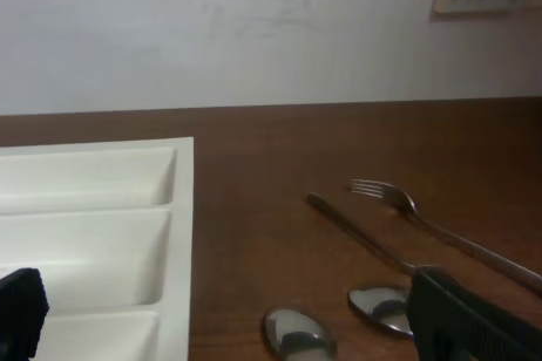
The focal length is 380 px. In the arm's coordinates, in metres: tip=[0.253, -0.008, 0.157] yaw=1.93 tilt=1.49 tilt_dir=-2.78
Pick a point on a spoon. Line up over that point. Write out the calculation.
Spoon: pixel (299, 339)
Where the gripper would land: below the image
Offset right in the image ~ 0.050 m
Offset up in the image ~ 0.101 m
Image right, in the arm's axes = (cos(yaw), sin(yaw)) = (cos(1.93), sin(1.93)) = (-0.352, 0.936)
Image up, in the arm's axes = (-sin(yaw), cos(yaw)) = (-0.936, -0.352)
Move = offset right * image right + offset up * image up = 0.050 * (-0.352, 0.936) + 0.101 * (-0.936, -0.352) = (-0.112, 0.011) m
Target = tip + move = (0.253, -0.008) + (-0.112, 0.011) = (0.141, 0.003) m
Distance to move = sqrt((-0.112)**2 + 0.011**2) = 0.113 m
Lined up already (within 0.02 m)? 0.113 >= 0.02, so no
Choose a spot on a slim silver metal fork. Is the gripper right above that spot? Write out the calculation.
Slim silver metal fork: pixel (380, 190)
Where the gripper would land: below the image
Offset right in the image ~ 0.166 m
Offset up in the image ~ 0.271 m
Image right, in the arm's axes = (cos(yaw), sin(yaw)) = (cos(1.93), sin(1.93)) = (-0.352, 0.936)
Image up, in the arm's axes = (-sin(yaw), cos(yaw)) = (-0.936, -0.352)
Move = offset right * image right + offset up * image up = 0.166 * (-0.352, 0.936) + 0.271 * (-0.936, -0.352) = (-0.312, 0.060) m
Target = tip + move = (0.253, -0.008) + (-0.312, 0.060) = (-0.059, 0.052) m
Distance to move = sqrt((-0.312)**2 + 0.060**2) = 0.318 m
Lined up (within 0.02 m)? 0.318 >= 0.02, so no
